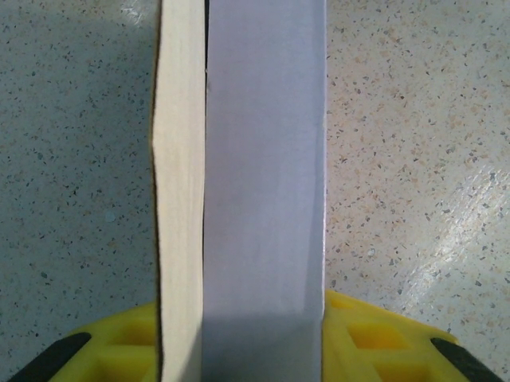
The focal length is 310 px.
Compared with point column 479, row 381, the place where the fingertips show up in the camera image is higher.
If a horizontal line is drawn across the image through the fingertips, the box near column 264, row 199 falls above it.
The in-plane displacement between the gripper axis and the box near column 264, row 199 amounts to 0.1 cm right and 4.0 cm up.
